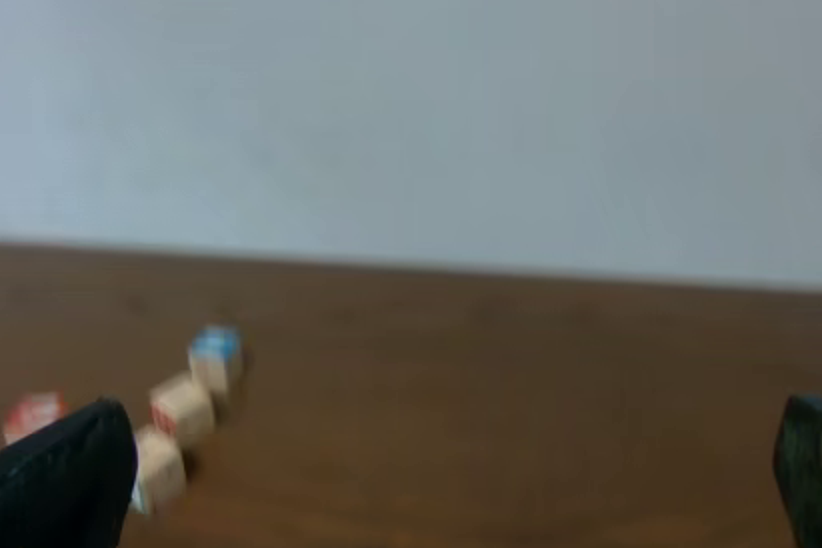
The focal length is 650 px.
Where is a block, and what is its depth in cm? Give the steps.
Pixel: (215, 349)
Opposite edges: (215, 327), (215, 399)
Size in pixels = 399 − 327 = 72 px
True size ≈ 5.4 cm
Depth = focal length × true size / size in pixels = 650 × 5.4 / 72 = 48.8 cm
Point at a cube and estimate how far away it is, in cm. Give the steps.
Pixel: (161, 469)
Opposite edges: (157, 511), (162, 434)
Size in pixels = √((162 − 157)² + (511 − 434)²) = 77 px
True size ≈ 4.6 cm
Depth = focal length × true size / size in pixels = 650 × 4.6 / 77 = 38.8 cm
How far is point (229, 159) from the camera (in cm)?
65.9
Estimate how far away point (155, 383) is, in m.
0.500
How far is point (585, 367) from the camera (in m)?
0.533
